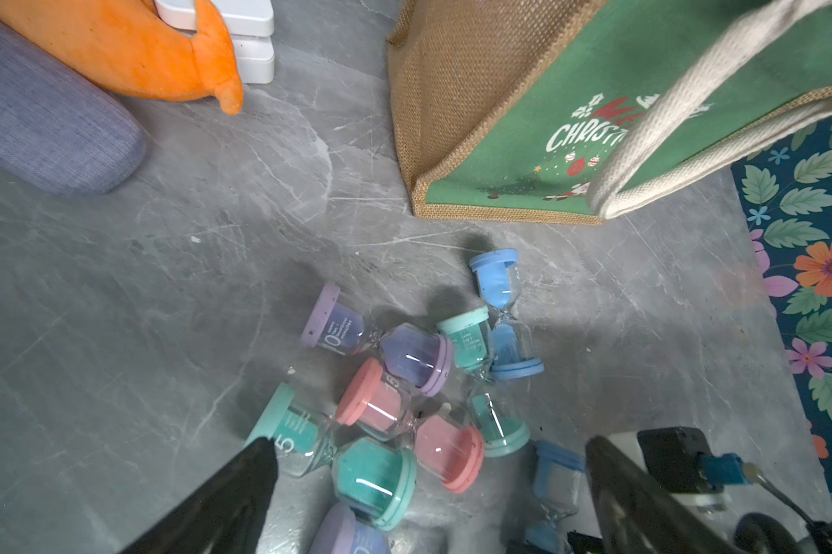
Tell me how the hand must move, in its own frame, to be at the orange plush. Answer in cm. A rough figure will do. Don't use digits. -> Eighteen centimetres to the left, twelve centimetres up, fifteen centimetres forward
